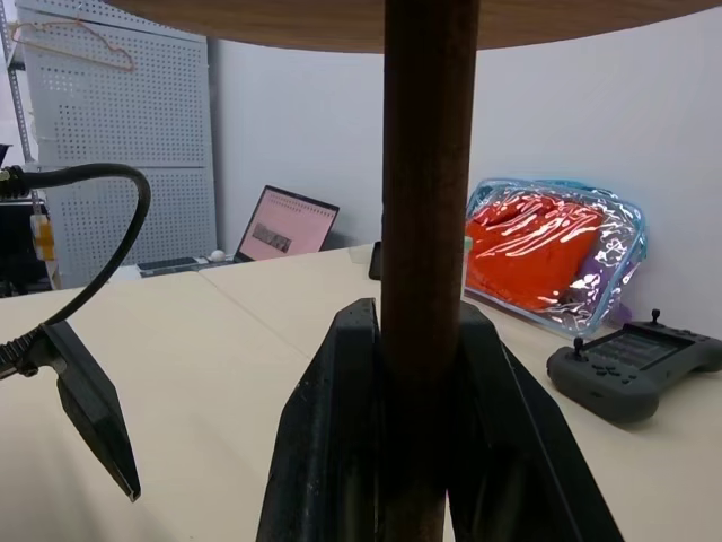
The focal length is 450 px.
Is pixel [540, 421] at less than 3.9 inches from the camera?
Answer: yes
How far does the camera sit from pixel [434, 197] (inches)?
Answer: That's 2.5 inches.
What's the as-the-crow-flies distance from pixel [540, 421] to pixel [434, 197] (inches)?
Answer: The distance is about 1.4 inches.
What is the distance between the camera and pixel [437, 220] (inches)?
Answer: It's about 2.5 inches away.
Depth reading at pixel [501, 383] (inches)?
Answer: That's 2.5 inches.
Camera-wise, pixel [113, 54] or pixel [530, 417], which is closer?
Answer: Pixel [530, 417] is closest.
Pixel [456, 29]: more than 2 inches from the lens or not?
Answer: yes
